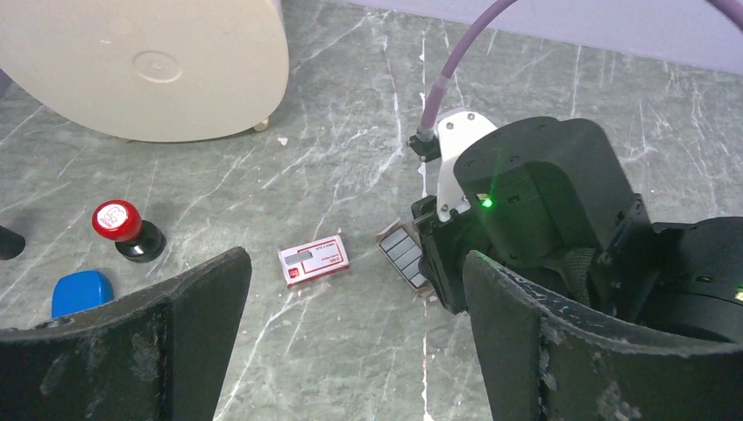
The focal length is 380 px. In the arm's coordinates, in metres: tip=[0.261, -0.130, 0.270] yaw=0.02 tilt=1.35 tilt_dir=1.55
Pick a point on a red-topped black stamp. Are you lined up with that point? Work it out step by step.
Red-topped black stamp: pixel (118, 226)
Going straight down, the gripper lands at: (316, 343)
Gap right in the image: about -0.179 m
Gap up in the image: about 0.081 m
Image right, in the arm's axes = (cos(yaw), sin(yaw)) = (cos(0.02), sin(0.02)) = (1.000, 0.020)
Image up, in the arm's axes = (-sin(yaw), cos(yaw)) = (-0.020, 1.000)
Move = gap right * image right + gap up * image up = -0.179 * (1.000, 0.020) + 0.081 * (-0.020, 1.000) = (-0.181, 0.077) m
New position = tip + move = (0.261, -0.130) + (-0.181, 0.077) = (0.080, -0.053) m
Length of the move = sqrt((-0.181)^2 + 0.077^2) = 0.197 m
Lined up (within 0.02 m)? 0.197 >= 0.02, so no
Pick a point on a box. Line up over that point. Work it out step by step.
Box: pixel (312, 260)
Going straight down, the gripper lands at: (316, 343)
Gap right in the image: about -0.011 m
Gap up in the image: about 0.081 m
Image right, in the arm's axes = (cos(yaw), sin(yaw)) = (cos(0.02), sin(0.02)) = (1.000, 0.020)
Image up, in the arm's axes = (-sin(yaw), cos(yaw)) = (-0.020, 1.000)
Move = gap right * image right + gap up * image up = -0.011 * (1.000, 0.020) + 0.081 * (-0.020, 1.000) = (-0.013, 0.081) m
New position = tip + move = (0.261, -0.130) + (-0.013, 0.081) = (0.248, -0.049) m
Length of the move = sqrt((-0.013)^2 + 0.081^2) = 0.082 m
Already lined up (within 0.02 m)? 0.082 >= 0.02, so no
